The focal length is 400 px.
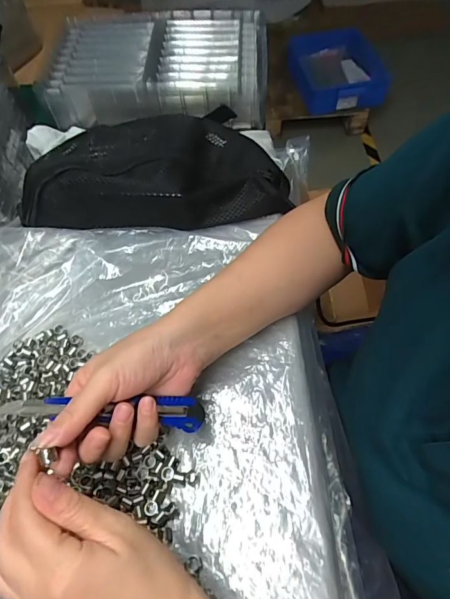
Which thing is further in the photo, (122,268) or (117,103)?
(117,103)

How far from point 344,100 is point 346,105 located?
0.05 m

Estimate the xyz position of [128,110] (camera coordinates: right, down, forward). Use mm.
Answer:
(-121, -239, 498)

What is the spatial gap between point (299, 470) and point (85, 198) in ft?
1.07

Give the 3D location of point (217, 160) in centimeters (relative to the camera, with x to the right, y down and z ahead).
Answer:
(-0.8, -15.5, 44.3)

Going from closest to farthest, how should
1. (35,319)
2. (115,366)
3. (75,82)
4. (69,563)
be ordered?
(69,563) → (115,366) → (35,319) → (75,82)

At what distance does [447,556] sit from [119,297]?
331 mm

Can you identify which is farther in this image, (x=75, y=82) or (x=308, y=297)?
(x=75, y=82)

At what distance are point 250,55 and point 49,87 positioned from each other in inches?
10.26

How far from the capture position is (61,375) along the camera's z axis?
36.1 cm

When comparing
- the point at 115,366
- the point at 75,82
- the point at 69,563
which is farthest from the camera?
the point at 75,82

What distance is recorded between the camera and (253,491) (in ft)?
1.01

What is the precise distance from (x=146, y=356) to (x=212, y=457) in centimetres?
11.1

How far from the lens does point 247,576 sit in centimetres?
28.0

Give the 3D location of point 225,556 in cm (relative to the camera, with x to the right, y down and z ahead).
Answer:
(0.0, 18.6, 28.8)

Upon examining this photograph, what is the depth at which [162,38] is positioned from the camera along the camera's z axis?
0.54 metres

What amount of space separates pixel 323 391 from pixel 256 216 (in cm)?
20.4

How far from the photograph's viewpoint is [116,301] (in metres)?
0.40

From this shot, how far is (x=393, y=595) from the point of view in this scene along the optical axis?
0.32 metres

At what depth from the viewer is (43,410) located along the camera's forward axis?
0.26 m

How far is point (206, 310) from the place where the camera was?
309 millimetres

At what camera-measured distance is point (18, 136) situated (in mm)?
469

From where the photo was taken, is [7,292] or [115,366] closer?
[115,366]
